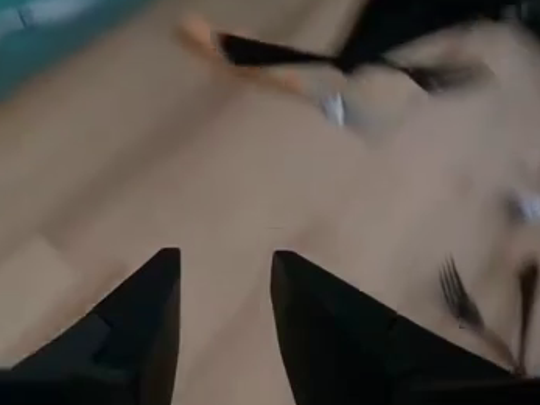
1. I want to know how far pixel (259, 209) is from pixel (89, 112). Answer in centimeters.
14.8
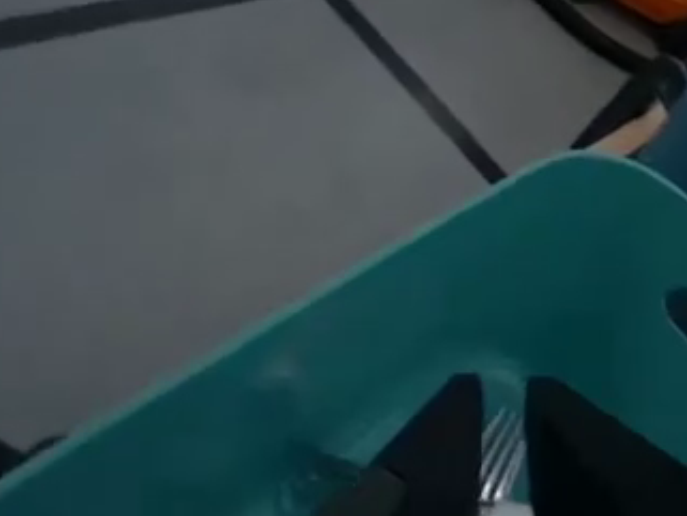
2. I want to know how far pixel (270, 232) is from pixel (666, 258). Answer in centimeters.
115.9
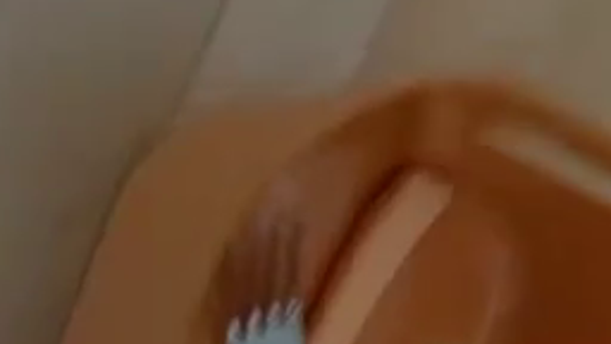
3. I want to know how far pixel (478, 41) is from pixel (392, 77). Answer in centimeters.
3.7
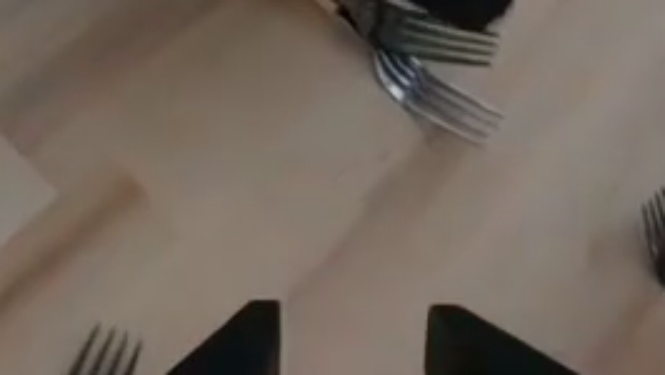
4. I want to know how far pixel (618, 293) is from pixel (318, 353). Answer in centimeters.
16.1
